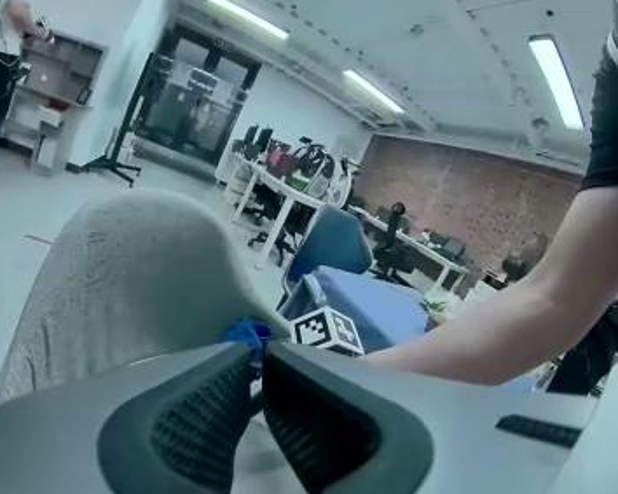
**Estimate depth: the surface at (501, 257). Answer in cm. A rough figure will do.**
359 centimetres.

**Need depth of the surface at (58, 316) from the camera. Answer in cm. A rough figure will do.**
19 centimetres.

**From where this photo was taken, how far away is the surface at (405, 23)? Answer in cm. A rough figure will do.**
233 centimetres.

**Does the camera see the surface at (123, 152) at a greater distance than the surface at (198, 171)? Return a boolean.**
False

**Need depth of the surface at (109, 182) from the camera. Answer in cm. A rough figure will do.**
231 centimetres.

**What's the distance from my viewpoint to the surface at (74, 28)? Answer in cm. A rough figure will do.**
138 centimetres.

